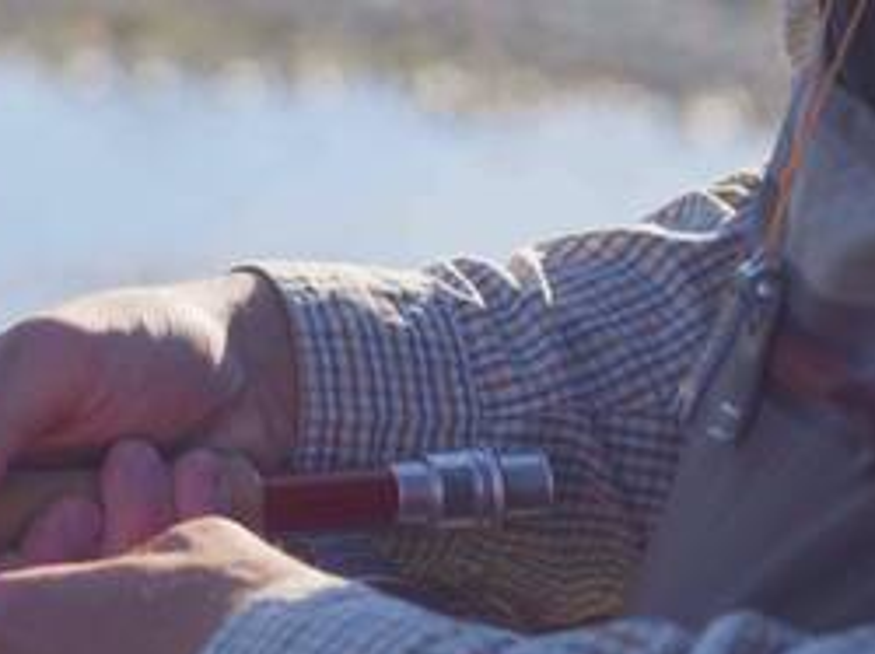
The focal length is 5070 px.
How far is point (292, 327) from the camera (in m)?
1.545
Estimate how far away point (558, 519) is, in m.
1.562
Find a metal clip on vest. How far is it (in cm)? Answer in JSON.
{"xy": [747, 351], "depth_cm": 141.9}
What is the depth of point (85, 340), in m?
1.480
